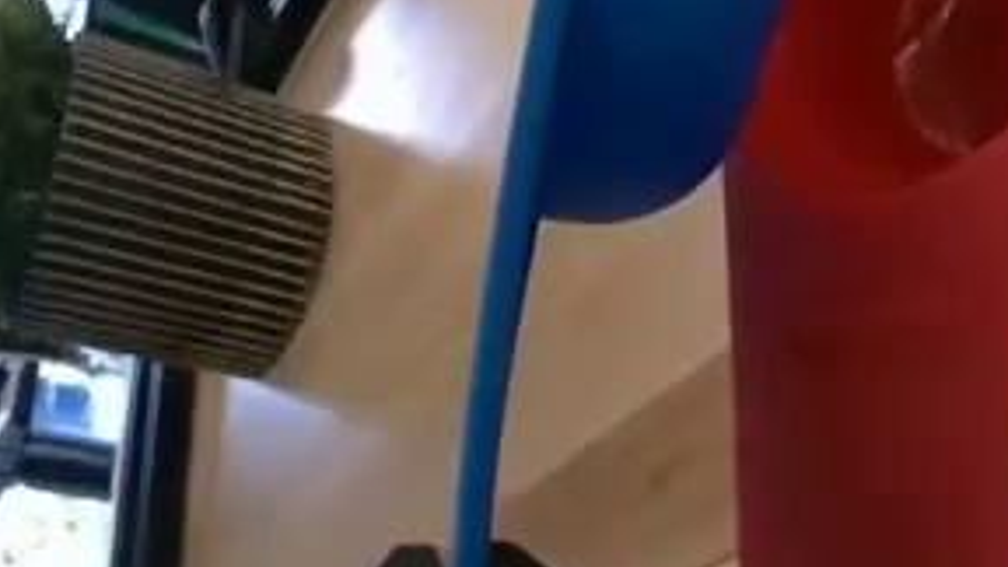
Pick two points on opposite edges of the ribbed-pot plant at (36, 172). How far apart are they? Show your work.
Physical span ≈ 13.2 cm
Endpoints: (8, 349), (59, 32)
Apparent span = √((59 - 8)² + (349 - 32)²) = 321 px
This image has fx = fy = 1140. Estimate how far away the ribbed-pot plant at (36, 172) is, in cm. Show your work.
Depth = focal length · physical span / apparent span = 1140 · 13.2 / 321 = 46.9 cm
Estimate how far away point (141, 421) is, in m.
0.671
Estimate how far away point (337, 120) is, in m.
0.507
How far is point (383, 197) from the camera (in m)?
0.436
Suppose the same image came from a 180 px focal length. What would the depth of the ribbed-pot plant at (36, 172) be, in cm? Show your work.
Depth = focal length · physical span / apparent span = 180 · 13.2 / 321 = 7.4 cm
